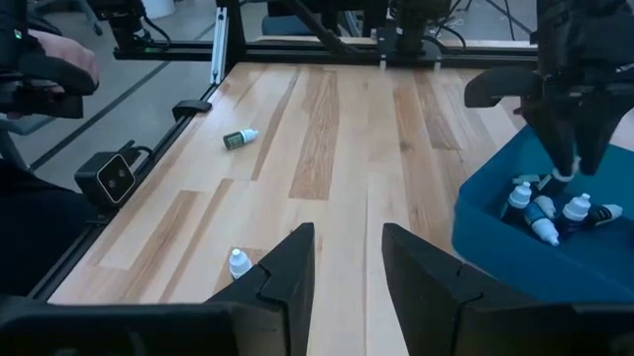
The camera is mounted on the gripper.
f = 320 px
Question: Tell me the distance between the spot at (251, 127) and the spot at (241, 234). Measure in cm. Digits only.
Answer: 21.1

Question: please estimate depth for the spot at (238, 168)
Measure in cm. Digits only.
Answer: 41.5

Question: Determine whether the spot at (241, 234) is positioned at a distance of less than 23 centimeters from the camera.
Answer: no

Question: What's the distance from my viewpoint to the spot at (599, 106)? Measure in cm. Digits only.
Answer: 28.6

